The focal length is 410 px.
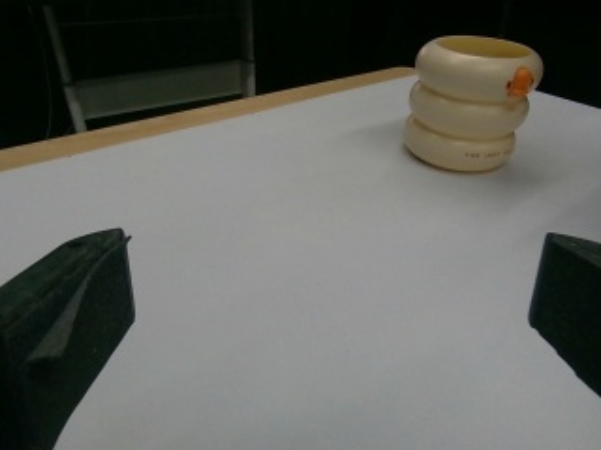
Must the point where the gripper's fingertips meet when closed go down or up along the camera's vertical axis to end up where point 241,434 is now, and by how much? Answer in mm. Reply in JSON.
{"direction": "down", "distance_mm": 83}

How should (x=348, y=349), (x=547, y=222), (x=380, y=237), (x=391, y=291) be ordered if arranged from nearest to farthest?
(x=348, y=349), (x=391, y=291), (x=380, y=237), (x=547, y=222)

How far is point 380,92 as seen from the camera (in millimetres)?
560

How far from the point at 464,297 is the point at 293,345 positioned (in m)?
0.110

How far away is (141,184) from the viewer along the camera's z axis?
331 millimetres

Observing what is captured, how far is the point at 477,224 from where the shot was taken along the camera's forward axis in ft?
1.015

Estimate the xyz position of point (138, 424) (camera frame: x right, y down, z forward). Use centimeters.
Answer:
(-7.0, 8.6, 17.2)

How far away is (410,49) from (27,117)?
1.389 meters

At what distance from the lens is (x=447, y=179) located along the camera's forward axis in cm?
36.3

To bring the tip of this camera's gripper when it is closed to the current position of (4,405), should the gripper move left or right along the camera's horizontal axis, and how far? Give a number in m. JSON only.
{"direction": "left", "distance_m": 0.049}

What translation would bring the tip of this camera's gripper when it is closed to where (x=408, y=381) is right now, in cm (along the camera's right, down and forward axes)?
(4.5, 6.9, 8.4)

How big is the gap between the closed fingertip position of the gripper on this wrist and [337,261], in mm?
156

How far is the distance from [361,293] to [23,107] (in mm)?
1672

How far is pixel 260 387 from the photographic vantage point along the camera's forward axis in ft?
0.624

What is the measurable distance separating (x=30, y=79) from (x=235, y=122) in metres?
1.381

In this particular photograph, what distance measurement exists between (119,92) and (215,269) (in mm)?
1568

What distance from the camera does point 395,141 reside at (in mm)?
428

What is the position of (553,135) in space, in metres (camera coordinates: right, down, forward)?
(0.278, -0.098, 0.454)

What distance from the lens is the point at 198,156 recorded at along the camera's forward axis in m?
0.378

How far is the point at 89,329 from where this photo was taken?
0.072m

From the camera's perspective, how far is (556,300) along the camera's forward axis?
0.083 m

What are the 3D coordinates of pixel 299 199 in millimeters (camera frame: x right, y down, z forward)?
(-1, -20, 326)

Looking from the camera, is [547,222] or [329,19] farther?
[329,19]

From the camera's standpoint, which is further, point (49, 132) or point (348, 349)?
point (49, 132)

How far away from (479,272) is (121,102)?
5.402 ft

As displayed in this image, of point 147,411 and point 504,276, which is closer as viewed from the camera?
point 147,411

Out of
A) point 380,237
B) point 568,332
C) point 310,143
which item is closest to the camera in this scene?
point 568,332
